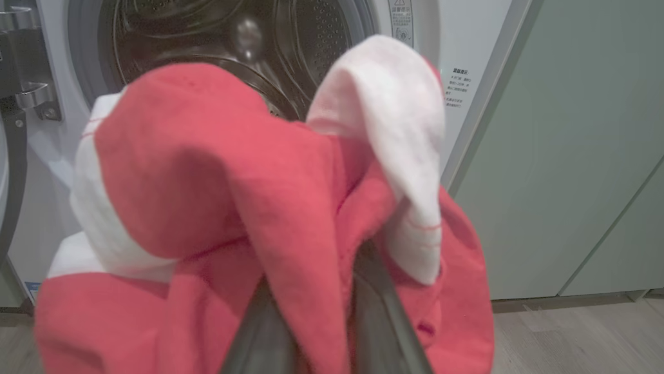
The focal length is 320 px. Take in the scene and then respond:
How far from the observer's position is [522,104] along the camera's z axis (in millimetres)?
426

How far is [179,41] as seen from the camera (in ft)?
1.115

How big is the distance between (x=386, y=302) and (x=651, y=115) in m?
0.679

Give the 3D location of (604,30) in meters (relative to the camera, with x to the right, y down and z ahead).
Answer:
(0.354, -0.203, 0.387)

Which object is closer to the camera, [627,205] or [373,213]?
[373,213]

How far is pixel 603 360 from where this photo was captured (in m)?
0.715

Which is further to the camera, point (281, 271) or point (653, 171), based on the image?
point (653, 171)

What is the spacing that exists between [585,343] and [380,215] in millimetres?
979

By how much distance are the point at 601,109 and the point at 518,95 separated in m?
0.161

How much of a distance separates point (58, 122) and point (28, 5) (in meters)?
0.124

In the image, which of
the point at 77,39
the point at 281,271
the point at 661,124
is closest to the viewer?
the point at 281,271

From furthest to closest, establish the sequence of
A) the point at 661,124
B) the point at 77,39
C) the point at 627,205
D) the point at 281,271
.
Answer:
1. the point at 627,205
2. the point at 661,124
3. the point at 77,39
4. the point at 281,271

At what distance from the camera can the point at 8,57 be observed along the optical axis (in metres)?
0.279

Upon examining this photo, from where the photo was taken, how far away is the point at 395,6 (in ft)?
1.119

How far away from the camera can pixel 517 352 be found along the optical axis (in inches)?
27.30

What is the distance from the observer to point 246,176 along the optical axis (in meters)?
0.066

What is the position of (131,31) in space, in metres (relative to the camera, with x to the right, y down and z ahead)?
(-0.209, -0.163, 0.323)

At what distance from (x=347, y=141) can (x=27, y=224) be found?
1.697 feet

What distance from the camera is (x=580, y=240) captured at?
642 millimetres

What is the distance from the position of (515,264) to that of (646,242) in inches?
14.50

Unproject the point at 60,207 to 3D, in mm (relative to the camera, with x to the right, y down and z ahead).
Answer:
(-345, 26, 397)

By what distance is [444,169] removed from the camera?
474 millimetres

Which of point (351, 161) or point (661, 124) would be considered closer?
point (351, 161)
